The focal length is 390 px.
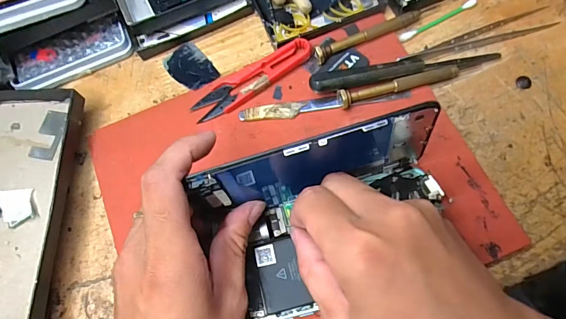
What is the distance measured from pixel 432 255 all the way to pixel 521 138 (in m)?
0.155

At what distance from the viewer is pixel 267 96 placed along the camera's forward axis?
302 mm

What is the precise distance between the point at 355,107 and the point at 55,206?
0.221m

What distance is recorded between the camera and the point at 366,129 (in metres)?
0.204

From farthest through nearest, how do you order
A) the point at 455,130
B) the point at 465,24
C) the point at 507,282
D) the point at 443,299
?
the point at 465,24, the point at 455,130, the point at 507,282, the point at 443,299

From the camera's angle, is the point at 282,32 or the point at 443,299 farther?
the point at 282,32

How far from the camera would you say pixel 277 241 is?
0.260 m

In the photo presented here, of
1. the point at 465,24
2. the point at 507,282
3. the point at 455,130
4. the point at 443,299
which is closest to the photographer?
the point at 443,299

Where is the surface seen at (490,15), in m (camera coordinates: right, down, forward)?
(0.165, -0.115, 0.312)

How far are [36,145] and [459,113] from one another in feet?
1.029

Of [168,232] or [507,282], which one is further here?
[507,282]

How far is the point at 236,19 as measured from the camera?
1.092 feet

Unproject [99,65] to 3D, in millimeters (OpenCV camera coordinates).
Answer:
(-152, -78, 325)

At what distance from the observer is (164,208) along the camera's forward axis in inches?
7.56

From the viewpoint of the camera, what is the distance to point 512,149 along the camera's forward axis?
0.910 feet

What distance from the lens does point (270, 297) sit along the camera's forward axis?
0.819 feet

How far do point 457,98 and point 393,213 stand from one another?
0.498 ft

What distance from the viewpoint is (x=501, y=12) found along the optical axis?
312 millimetres

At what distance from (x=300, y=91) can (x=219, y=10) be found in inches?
4.21

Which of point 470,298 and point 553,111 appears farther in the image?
point 553,111

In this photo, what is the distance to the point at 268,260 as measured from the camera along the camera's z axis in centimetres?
25.7

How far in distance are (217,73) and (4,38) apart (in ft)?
0.511

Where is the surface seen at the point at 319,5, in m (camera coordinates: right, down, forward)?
(0.030, -0.126, 0.321)
